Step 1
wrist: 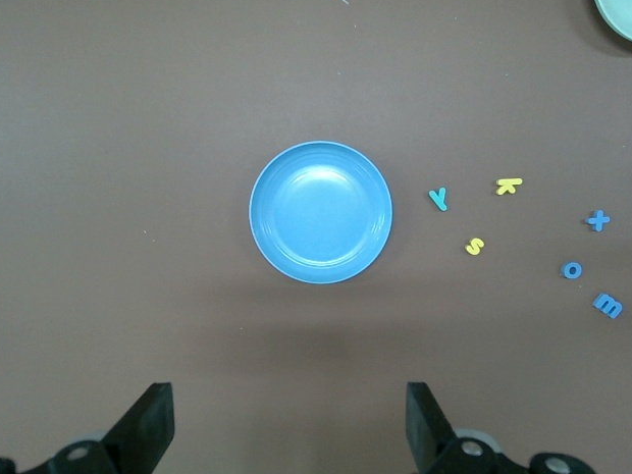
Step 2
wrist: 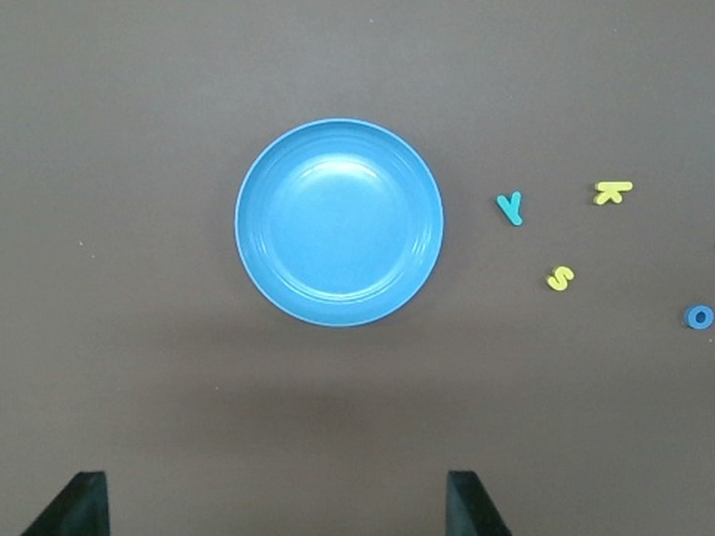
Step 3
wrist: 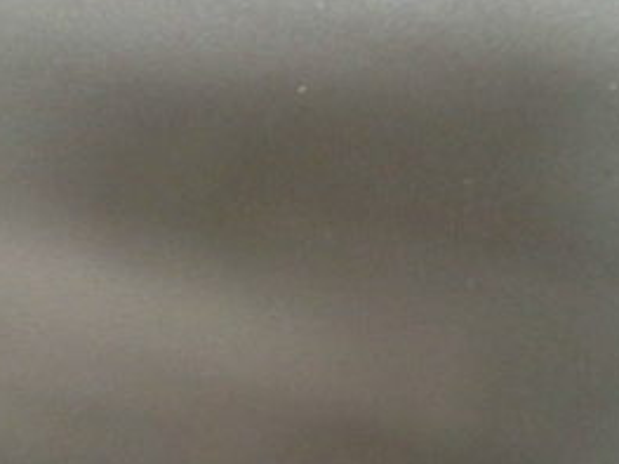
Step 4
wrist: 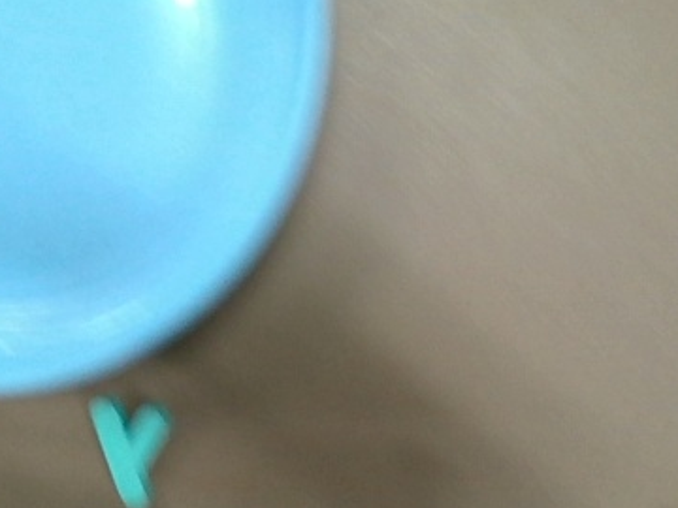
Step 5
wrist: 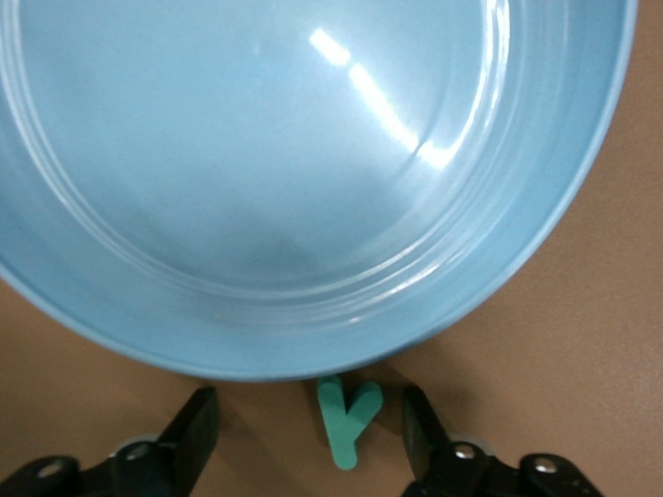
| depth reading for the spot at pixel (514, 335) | 14.2 centimetres |
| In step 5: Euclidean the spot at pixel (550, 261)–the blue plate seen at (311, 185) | 8.5 centimetres |
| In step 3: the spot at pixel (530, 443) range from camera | 14.9 centimetres |
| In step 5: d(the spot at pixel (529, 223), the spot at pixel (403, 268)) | 3.8 centimetres |
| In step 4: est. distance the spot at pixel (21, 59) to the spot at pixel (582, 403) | 19.6 centimetres |
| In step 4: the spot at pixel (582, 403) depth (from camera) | 22.2 centimetres |
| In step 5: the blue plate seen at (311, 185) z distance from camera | 12.9 centimetres |
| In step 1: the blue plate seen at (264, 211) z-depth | 55.7 centimetres |
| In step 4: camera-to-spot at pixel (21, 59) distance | 21.1 centimetres |
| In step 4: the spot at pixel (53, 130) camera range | 21.3 centimetres |
